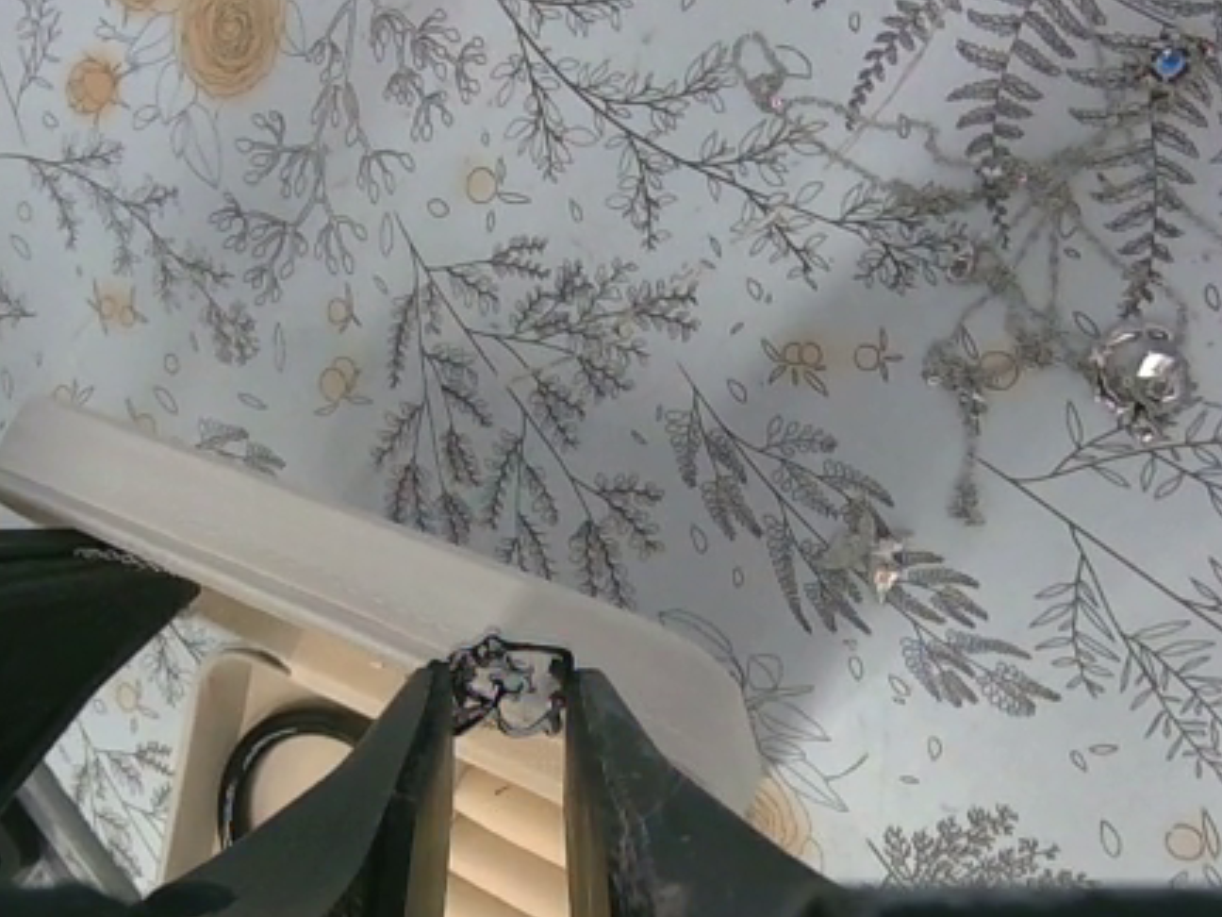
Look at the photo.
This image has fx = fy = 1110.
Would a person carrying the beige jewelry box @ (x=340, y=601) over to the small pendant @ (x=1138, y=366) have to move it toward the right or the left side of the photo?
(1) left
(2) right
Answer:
2
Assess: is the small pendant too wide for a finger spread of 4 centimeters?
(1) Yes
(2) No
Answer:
2
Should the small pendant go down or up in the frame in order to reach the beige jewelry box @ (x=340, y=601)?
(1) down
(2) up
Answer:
1
